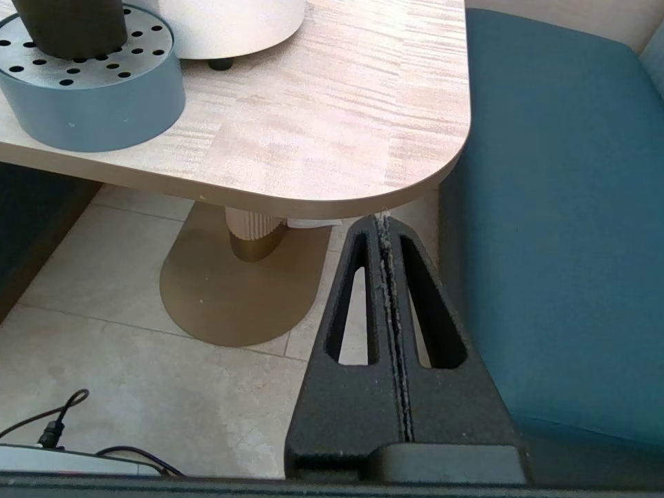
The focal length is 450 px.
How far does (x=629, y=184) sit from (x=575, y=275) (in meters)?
0.284

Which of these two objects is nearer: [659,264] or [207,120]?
[207,120]

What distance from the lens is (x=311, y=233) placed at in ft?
4.028

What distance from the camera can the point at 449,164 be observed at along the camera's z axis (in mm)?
338

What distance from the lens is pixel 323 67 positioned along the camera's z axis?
397 mm

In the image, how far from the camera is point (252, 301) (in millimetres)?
1074

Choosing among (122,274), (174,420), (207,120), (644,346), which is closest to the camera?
(207,120)

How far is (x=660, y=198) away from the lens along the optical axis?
80.1 centimetres

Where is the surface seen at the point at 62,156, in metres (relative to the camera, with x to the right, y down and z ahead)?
(-0.177, -0.061, 0.290)

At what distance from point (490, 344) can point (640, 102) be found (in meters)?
0.781

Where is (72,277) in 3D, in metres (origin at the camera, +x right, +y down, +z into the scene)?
(-0.627, 0.069, 1.064)

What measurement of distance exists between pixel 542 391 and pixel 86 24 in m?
0.601

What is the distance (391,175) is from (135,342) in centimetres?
86.2

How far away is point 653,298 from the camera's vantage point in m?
0.662

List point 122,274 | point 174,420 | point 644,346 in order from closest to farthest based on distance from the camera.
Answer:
point 644,346 → point 174,420 → point 122,274

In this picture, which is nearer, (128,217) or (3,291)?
(3,291)

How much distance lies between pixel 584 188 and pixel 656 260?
0.172m

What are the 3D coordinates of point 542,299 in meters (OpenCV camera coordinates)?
(0.305, 0.074, 0.639)

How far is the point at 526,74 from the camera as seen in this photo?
1.023 meters

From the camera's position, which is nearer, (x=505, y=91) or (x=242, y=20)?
(x=242, y=20)

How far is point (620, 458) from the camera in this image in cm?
58.4

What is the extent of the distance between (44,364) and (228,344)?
0.382 meters

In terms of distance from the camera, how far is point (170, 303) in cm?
105.0
